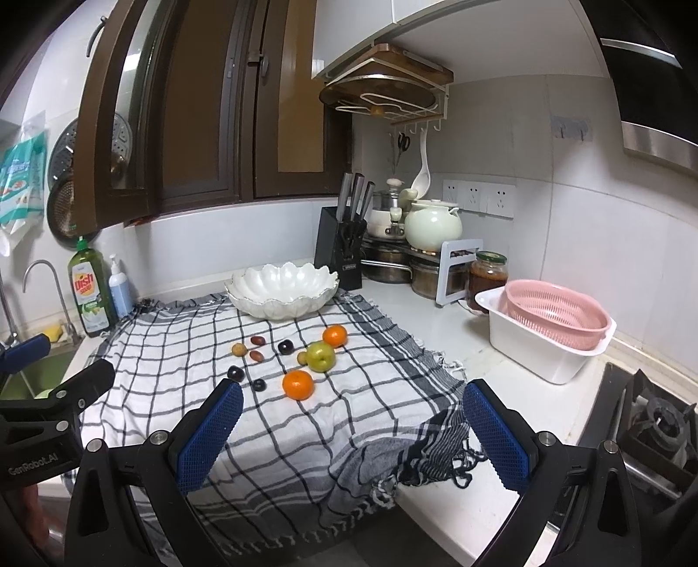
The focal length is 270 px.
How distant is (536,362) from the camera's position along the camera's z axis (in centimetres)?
38.2

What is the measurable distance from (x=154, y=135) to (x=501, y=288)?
100.4cm

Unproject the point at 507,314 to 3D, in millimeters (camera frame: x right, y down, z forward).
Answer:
(287, 26, 442)

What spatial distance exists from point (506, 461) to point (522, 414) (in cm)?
34.1

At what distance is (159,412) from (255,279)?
47.4 cm

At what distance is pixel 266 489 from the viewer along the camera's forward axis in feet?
0.991

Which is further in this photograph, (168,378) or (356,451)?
(168,378)

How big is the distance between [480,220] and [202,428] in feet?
2.610

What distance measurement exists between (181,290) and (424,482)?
74.5cm

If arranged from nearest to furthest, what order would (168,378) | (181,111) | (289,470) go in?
(289,470)
(168,378)
(181,111)

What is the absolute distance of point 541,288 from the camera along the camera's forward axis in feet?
1.710

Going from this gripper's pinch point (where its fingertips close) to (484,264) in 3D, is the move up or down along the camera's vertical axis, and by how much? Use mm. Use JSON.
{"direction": "up", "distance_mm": 126}

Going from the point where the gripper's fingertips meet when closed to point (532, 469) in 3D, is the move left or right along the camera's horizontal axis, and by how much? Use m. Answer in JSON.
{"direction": "right", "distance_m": 0.052}

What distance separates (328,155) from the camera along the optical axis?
83.8cm

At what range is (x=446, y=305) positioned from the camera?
2.229 ft

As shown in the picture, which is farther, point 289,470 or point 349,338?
point 349,338

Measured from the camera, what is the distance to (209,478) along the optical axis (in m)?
0.245

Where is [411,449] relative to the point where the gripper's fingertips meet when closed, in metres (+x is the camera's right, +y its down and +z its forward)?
(0.063, 0.129, 0.134)

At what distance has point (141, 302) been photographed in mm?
583

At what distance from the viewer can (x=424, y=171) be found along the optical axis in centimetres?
69.7

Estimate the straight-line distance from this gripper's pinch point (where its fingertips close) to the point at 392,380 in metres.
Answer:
0.298

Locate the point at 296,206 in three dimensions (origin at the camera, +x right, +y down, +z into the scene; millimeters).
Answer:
(-174, -289, 784)

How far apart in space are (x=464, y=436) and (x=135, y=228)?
0.852 metres

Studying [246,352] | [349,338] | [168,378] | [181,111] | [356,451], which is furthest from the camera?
[181,111]

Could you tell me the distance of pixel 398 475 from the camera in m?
0.243

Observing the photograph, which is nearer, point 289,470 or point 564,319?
point 289,470

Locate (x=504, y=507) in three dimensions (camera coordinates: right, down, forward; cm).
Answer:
(16.0, 21.9, 18.7)
